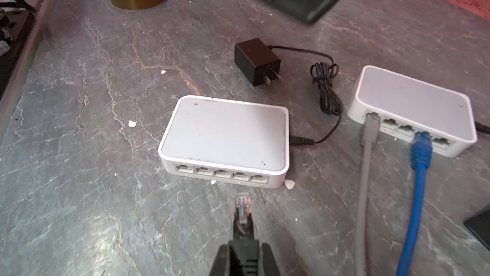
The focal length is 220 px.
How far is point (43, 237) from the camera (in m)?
0.154
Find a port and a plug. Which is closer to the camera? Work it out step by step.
Port: pixel (203, 171), depth: about 18.1 cm
Plug: pixel (257, 62), depth: about 24.4 cm
Compare the depths: 18.1 < 24.4
Closer to the camera: port
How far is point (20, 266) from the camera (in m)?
0.143
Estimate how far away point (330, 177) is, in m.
0.190
